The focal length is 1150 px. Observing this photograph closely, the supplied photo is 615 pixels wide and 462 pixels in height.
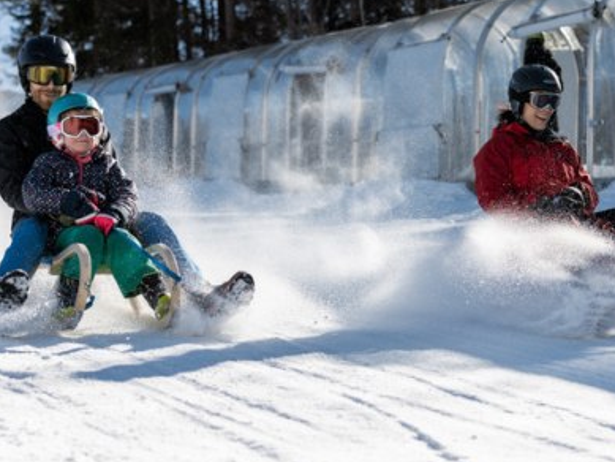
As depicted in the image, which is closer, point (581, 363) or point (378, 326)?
point (581, 363)

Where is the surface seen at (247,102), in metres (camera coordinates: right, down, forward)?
(-1.06, -2.28, 20.43)

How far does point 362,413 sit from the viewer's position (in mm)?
3591

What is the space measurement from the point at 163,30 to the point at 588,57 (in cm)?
1961

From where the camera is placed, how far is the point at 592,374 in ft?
14.2

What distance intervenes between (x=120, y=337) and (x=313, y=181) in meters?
14.0

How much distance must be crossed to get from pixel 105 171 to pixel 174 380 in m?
2.05

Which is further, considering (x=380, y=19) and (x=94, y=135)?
(x=380, y=19)

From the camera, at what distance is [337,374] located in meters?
4.25

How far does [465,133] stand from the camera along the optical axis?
1645cm

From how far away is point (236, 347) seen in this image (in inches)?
188

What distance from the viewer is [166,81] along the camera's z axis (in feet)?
74.8

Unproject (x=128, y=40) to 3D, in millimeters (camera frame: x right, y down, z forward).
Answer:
(-5154, -5496, 33325)

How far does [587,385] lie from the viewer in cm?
413

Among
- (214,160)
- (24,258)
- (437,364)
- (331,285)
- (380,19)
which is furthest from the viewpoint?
(380,19)

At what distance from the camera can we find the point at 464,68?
16.6 m

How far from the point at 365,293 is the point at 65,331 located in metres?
1.78

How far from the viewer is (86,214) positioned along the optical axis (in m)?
5.41

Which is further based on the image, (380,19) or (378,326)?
(380,19)

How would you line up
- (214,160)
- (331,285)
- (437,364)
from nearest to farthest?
(437,364)
(331,285)
(214,160)

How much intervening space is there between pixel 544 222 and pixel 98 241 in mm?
2145

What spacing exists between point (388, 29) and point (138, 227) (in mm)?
13337

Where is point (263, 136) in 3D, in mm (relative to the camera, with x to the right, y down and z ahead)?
(-765, -1626, 19939)
